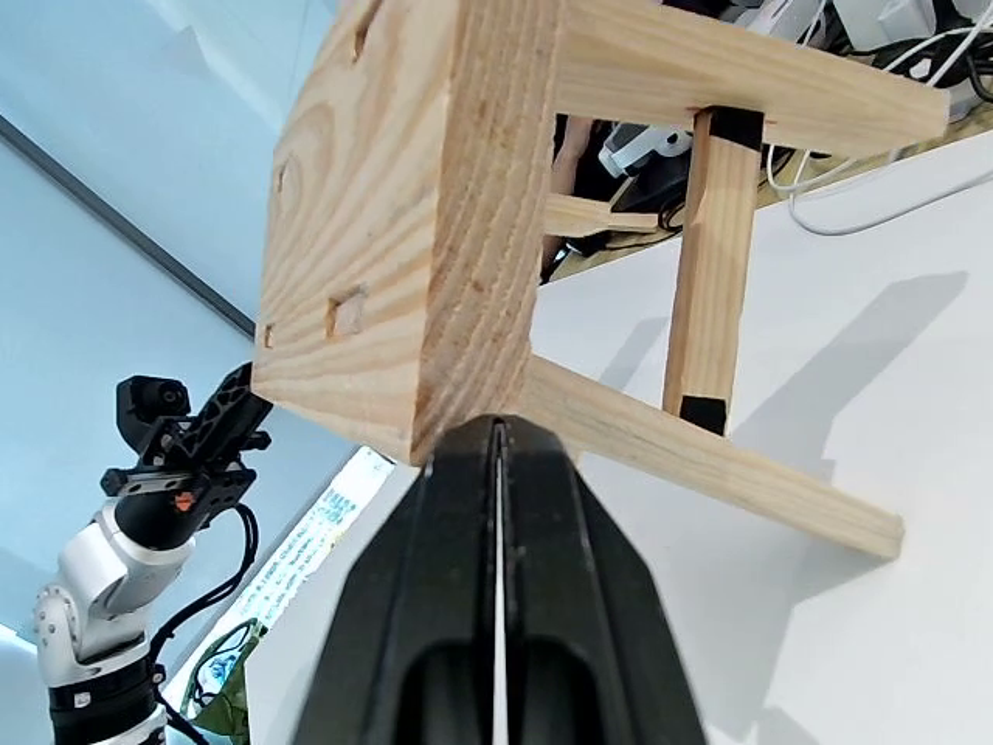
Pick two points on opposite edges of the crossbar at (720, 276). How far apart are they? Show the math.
Real span ≈ 2.4 cm
Edge pixels: (679, 271), (746, 279)
Apparent span = √((746 − 679)² + (279 − 271)²) = 67 px
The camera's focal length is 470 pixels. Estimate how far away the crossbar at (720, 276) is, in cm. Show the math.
Distance = focal length × real span ÷ apparent span = 470 × 2.4 ÷ 67 = 16.8 cm
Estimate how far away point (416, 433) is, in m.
0.096
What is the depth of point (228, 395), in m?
0.279
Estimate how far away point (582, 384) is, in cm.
13.3
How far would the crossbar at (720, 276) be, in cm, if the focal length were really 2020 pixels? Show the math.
Distance = focal length × real span ÷ apparent span = 2020 × 2.4 ÷ 67 = 72.4 cm
